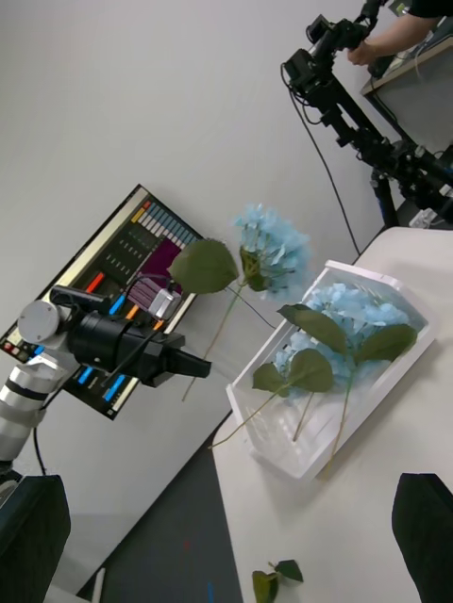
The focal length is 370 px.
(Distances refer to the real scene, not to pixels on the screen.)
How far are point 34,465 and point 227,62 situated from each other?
263.9cm

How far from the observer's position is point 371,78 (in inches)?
83.19

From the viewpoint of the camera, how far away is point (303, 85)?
0.819m

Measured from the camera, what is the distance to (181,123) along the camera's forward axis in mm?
2055

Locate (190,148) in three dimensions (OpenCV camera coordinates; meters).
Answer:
(-0.179, -0.876, 2.094)

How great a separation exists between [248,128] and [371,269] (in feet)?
5.135

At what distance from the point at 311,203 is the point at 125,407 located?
173.8cm

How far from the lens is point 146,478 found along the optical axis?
2.540 meters

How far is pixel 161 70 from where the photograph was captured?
6.474 ft

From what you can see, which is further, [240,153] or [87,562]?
[87,562]

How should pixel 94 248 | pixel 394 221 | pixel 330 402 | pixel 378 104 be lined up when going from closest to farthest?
pixel 330 402, pixel 394 221, pixel 94 248, pixel 378 104

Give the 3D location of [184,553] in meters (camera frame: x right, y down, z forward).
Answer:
(-0.208, 1.402, 2.048)

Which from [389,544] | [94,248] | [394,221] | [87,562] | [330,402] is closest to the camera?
[389,544]

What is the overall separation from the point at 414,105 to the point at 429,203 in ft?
5.096

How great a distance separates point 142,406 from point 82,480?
663 millimetres

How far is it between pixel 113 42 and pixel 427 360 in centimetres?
215.0

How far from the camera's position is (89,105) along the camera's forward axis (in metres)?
1.955

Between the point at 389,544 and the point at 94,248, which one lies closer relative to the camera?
the point at 389,544

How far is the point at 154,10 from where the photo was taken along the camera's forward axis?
6.237 feet

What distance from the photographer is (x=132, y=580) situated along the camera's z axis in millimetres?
2299

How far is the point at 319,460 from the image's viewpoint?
0.589m

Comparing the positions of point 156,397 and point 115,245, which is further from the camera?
point 156,397

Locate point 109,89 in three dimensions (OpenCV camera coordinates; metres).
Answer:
(-0.599, -1.138, 1.952)
